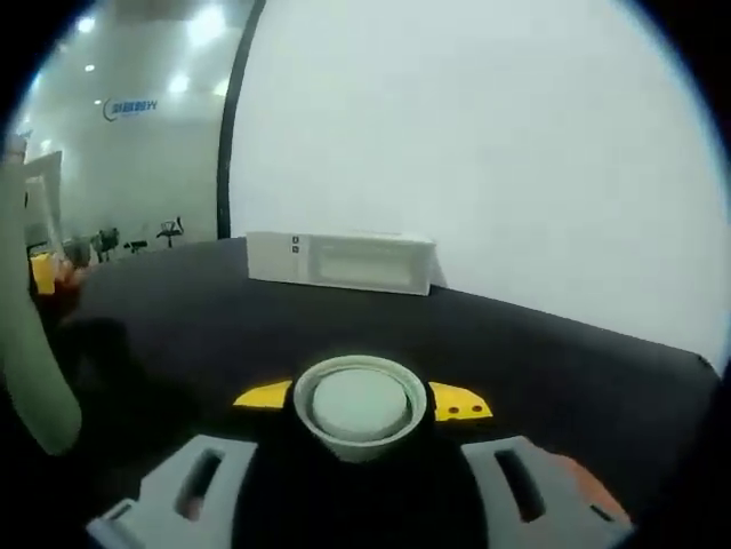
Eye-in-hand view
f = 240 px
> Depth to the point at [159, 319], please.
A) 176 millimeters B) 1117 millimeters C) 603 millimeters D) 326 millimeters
A
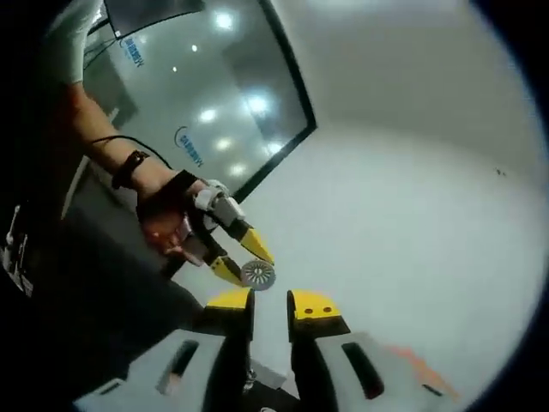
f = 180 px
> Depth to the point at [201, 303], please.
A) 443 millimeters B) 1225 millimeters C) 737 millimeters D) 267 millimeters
C
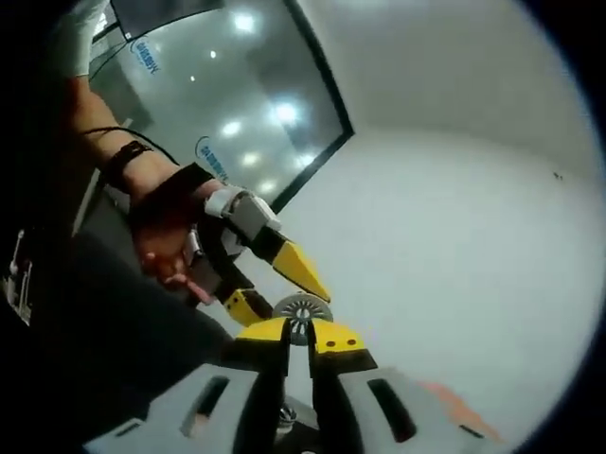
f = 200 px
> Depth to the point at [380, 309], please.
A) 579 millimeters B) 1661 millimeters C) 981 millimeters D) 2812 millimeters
A
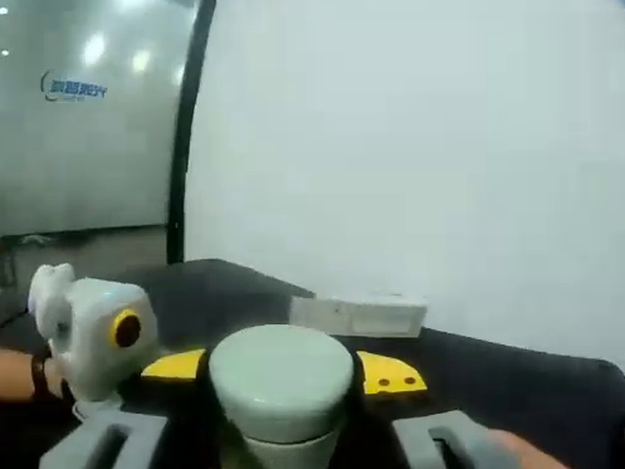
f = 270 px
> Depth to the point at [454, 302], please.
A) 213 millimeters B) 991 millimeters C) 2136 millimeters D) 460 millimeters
D
